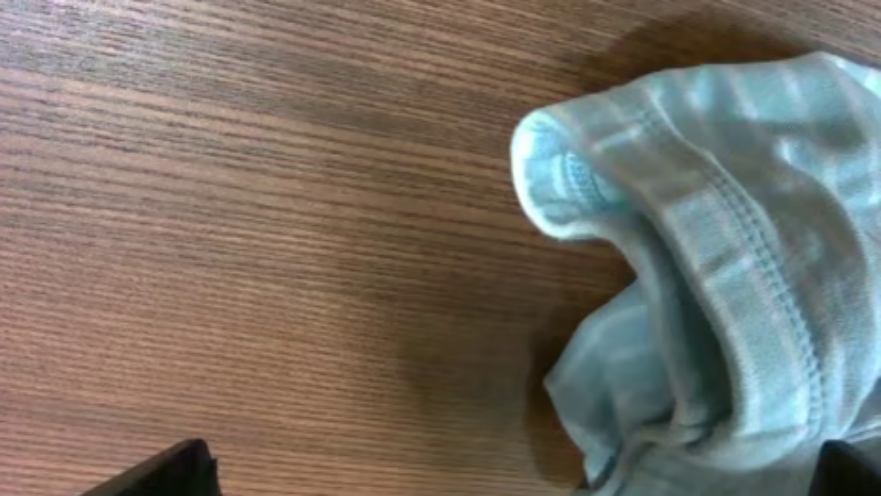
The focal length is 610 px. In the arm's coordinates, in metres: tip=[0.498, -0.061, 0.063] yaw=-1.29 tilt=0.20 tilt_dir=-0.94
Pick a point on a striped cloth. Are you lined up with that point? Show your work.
Striped cloth: pixel (834, 212)
Spot straight below the gripper: (465, 279)
Offset right in the picture ≈ 0.070 m
Offset up in the picture ≈ 0.030 m
Picture right, in the arm's axes = (cos(yaw), sin(yaw)) = (cos(-1.29), sin(-1.29)) = (0.277, -0.961)
Picture up, in the arm's axes = (-sin(yaw), cos(yaw)) = (0.961, 0.277)
Move = offset right × picture right + offset up × picture up = 0.070 × (0.277, -0.961) + 0.030 × (0.961, 0.277) = (0.048, -0.059) m
Goal = tip + move = (0.498, -0.061) + (0.048, -0.059) = (0.546, -0.120) m
Length of the move = √(0.048² + (-0.059)²) = 0.076 m
Lined up (within 0.02 m)? 0.076 ≥ 0.02, so no
